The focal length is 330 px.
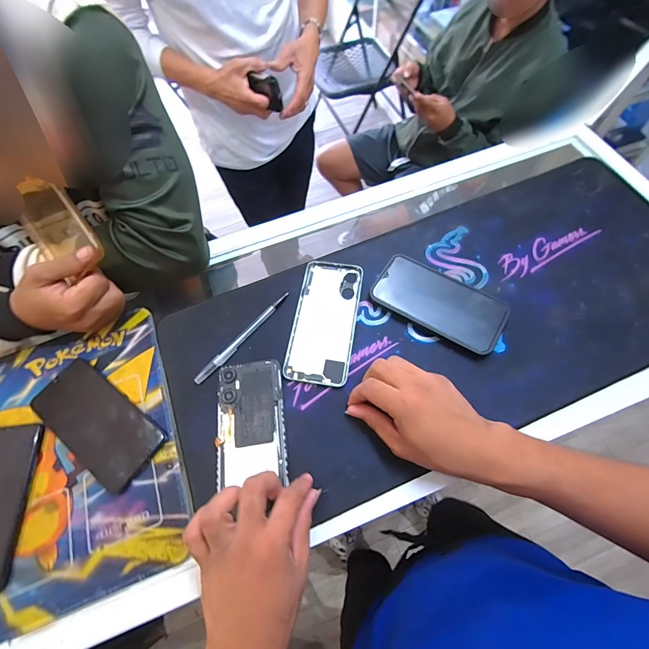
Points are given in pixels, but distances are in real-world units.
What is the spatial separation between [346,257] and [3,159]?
0.410m

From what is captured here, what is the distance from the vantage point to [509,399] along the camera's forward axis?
0.381m

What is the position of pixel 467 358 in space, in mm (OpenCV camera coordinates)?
(170, 40, 394)

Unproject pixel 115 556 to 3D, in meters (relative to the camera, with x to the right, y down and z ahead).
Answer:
(-0.206, 0.229, 0.328)

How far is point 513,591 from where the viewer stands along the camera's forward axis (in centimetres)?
29.4

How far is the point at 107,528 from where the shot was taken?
338 millimetres

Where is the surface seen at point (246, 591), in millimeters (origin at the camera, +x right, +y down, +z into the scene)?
(-59, 202, 251)

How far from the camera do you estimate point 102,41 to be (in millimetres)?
334

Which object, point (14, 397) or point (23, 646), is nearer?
point (23, 646)

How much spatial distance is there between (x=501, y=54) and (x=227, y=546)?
129.1cm

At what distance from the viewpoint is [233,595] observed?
0.253 metres

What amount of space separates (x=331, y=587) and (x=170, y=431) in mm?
1135

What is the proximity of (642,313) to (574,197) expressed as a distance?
0.635ft

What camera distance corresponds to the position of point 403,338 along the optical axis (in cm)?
41.0

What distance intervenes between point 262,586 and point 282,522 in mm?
44

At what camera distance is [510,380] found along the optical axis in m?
0.386

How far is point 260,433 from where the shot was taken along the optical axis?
35.8 cm

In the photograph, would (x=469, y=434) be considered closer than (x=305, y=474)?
Yes

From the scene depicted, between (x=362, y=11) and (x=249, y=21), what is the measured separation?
5.297ft

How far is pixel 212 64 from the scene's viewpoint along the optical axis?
0.719 metres

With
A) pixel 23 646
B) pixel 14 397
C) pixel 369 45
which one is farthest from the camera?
pixel 369 45

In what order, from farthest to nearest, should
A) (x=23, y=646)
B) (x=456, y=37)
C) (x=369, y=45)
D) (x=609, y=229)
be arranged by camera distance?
(x=369, y=45) > (x=456, y=37) > (x=609, y=229) > (x=23, y=646)

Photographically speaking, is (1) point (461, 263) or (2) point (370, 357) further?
(1) point (461, 263)
